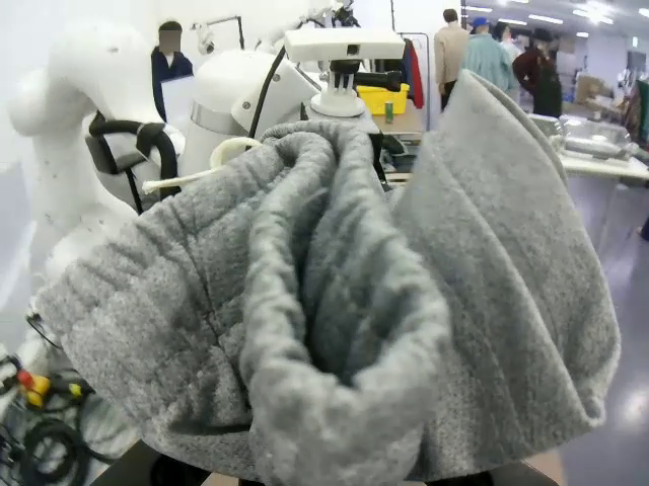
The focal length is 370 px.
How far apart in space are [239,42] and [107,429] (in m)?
2.275

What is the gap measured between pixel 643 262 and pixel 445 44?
9.265 ft

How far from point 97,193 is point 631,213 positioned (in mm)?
3912

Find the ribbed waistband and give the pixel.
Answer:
(303, 285)

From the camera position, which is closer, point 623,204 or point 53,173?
point 53,173

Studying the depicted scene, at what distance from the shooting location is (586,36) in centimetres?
360.1

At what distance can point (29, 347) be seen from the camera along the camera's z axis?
783 millimetres

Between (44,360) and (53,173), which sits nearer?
(53,173)

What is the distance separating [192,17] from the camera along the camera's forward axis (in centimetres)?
278.9

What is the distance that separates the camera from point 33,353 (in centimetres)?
76.7

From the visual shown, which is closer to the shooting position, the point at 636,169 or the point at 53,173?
the point at 53,173

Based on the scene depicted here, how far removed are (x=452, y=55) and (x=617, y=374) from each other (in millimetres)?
3288

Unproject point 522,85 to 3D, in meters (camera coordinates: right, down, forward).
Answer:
(1.895, -1.596, 2.916)

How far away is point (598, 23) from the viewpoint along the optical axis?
3413 millimetres

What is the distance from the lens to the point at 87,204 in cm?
63.6

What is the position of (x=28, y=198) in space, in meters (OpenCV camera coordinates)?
(-1.012, -0.181, 0.955)

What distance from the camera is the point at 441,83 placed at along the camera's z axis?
3.578 m

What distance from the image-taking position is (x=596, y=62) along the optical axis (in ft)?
12.189
